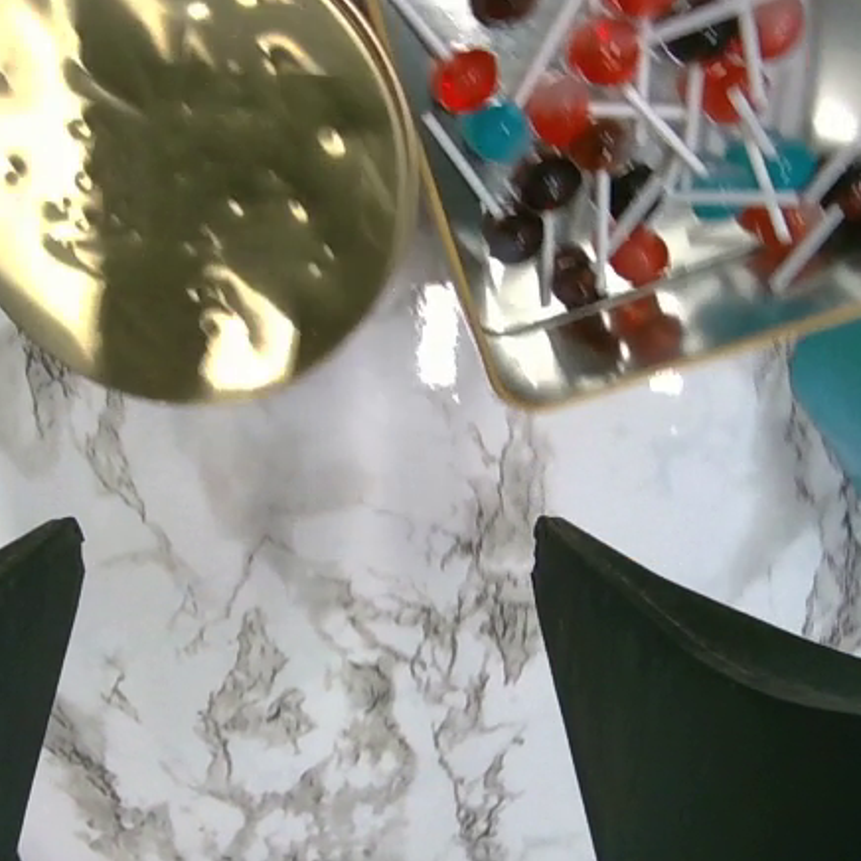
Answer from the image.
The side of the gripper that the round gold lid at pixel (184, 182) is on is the left.
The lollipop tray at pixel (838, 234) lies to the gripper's right.
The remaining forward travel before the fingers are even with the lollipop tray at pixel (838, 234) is 8.2 cm.
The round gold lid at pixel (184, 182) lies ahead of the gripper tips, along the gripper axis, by 3.9 cm.
